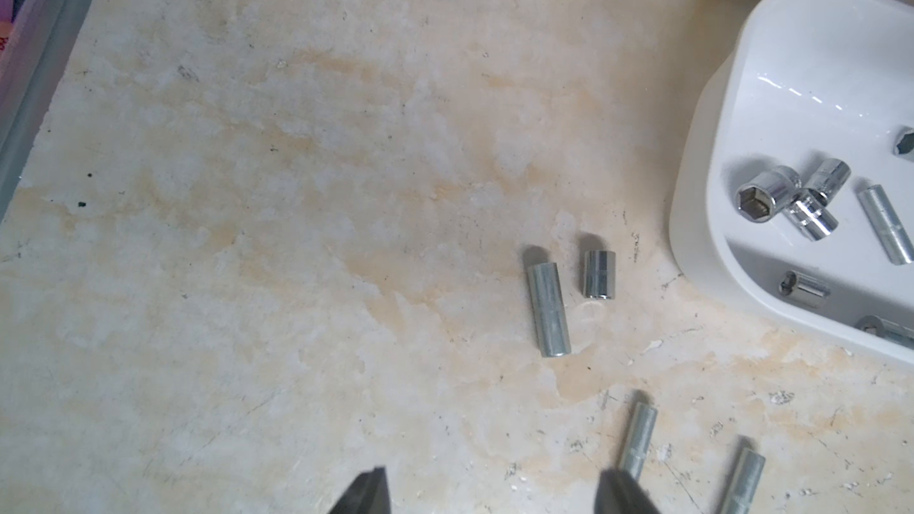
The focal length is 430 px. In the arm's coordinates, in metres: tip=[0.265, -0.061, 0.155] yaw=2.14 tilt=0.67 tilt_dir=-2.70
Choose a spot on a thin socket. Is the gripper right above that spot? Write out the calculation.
Thin socket: pixel (880, 211)
Where the gripper would land: (478, 401)
Gap right in the image: about 0.243 m
Gap up in the image: about 0.102 m
Image right, in the arm's axes = (cos(yaw), sin(yaw)) = (cos(2.14), sin(2.14)) = (-0.539, 0.842)
Image up, in the arm's axes = (-sin(yaw), cos(yaw)) = (-0.842, -0.539)
Move = gap right * image right + gap up * image up = 0.243 * (-0.539, 0.842) + 0.102 * (-0.842, -0.539) = (-0.217, 0.150) m
Goal = tip + move = (0.265, -0.061) + (-0.217, 0.150) = (0.048, 0.089) m
Distance to move = sqrt((-0.217)^2 + 0.150^2) = 0.264 m
Lined up (within 0.02 m)? 0.264 >= 0.02, so no
